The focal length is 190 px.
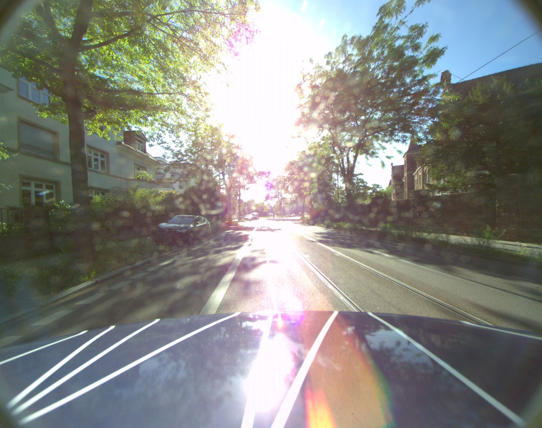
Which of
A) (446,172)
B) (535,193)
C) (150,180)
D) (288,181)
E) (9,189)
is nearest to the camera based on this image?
(535,193)

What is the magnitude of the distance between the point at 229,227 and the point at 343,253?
671 inches

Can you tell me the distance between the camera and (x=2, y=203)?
383 inches

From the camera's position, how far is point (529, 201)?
7.41 meters

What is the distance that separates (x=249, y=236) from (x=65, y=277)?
10.5 metres

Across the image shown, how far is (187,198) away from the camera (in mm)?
27088

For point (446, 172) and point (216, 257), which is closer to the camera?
point (216, 257)

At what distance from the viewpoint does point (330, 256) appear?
24.2 feet

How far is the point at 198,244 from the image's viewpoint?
11586 mm

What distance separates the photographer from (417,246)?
8489 millimetres

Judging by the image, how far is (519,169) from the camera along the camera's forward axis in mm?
11163

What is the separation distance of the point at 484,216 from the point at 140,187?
25461 millimetres

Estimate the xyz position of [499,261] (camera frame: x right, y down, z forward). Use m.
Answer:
(6.83, 1.37, 5.72)

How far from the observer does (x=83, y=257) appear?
205 inches

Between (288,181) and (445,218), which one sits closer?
(445,218)

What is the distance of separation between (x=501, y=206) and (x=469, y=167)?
757cm

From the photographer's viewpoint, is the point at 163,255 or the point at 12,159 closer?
the point at 163,255

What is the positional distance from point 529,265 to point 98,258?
12329 mm

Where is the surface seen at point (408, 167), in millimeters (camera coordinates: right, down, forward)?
(39723, -14212, 55216)

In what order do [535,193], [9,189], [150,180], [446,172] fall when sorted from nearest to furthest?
[535,193], [9,189], [446,172], [150,180]

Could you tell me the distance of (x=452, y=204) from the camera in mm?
10461

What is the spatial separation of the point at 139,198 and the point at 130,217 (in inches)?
186

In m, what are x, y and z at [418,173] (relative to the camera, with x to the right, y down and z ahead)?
(35.51, -10.17, 46.06)
